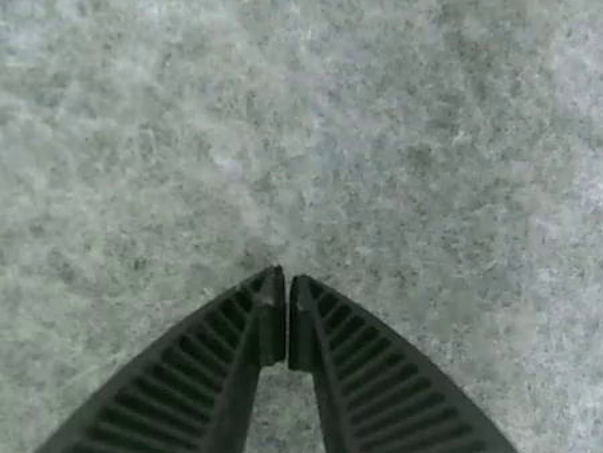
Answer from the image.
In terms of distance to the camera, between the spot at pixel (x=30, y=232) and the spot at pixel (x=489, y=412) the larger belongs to the spot at pixel (x=489, y=412).
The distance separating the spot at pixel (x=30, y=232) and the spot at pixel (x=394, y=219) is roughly eight centimetres.
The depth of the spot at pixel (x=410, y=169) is fourteen centimetres.
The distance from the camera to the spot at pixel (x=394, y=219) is fourteen centimetres.
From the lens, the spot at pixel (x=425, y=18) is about fourteen centimetres away.
